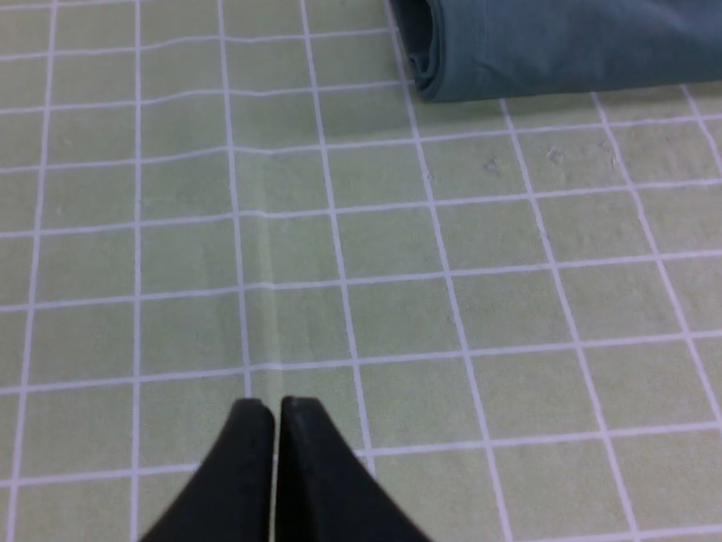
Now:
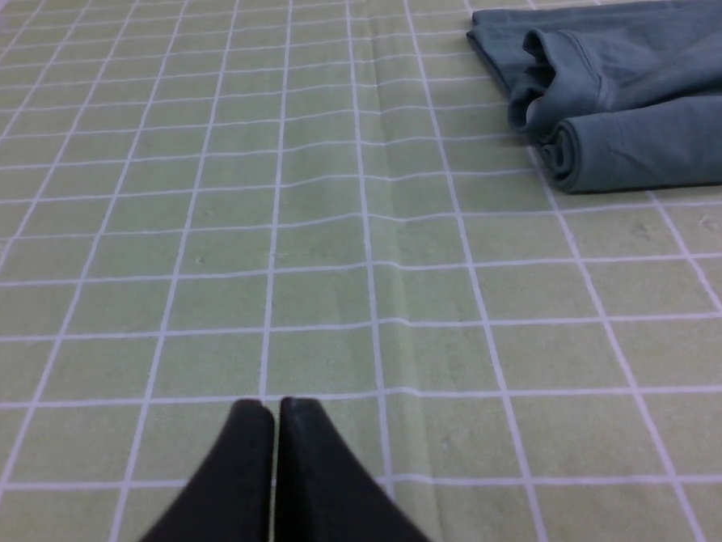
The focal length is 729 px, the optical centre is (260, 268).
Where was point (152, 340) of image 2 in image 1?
[21, 314]
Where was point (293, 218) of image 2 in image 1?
[156, 151]
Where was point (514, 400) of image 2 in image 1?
[363, 368]
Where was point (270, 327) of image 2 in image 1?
[140, 294]
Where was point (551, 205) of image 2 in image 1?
[412, 132]
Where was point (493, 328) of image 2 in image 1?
[349, 288]
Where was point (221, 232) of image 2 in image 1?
[82, 169]
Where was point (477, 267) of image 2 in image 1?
[338, 213]
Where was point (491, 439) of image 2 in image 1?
[341, 413]
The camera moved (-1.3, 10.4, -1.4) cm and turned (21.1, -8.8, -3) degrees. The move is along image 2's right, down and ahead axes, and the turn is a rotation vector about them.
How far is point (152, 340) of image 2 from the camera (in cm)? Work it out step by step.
In image 1: (21, 314)
Lens distortion: small
With the camera's turn undone = (21, 314) rotated by (-21.1, 8.8, 3) degrees = (115, 585)
Disparity in y = 585 − 340 = 245 px
Pixels from centre = 585 − 268 = 317 px
Depth = (focal length × move down − pixels from centre × move ahead) ÷ disparity = (729 × 10.4 − 317 × (-1.4)) ÷ 245 = (7581.6 − (-443.8)) ÷ 245 = 8025.4 ÷ 245 = 32.8 cm
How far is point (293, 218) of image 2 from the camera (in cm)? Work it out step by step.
In image 1: (156, 151)
Lens distortion: small
With the camera's turn undone = (156, 151) rotated by (-21.1, 8.8, 3) degrees = (269, 421)
Disparity in y = 421 − 218 = 203 px
Pixels from centre = 421 − 268 = 153 px
Depth = (focal length × move down − pixels from centre × move ahead) ÷ disparity = (729 × 10.4 − 153 × (-1.4)) ÷ 203 = (7581.6 − (-214.2)) ÷ 203 = 7795.8 ÷ 203 = 38.4 cm
